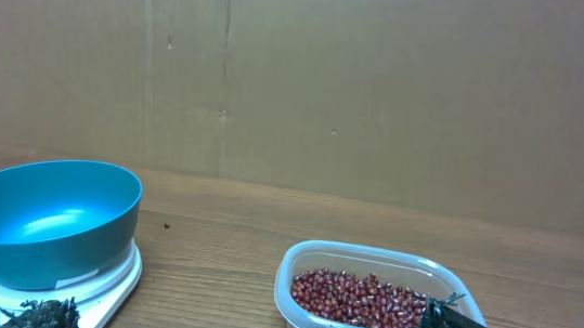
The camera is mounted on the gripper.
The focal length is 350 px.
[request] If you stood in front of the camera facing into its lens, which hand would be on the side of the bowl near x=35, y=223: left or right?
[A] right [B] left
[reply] A
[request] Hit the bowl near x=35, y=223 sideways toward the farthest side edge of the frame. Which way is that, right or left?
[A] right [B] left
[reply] A
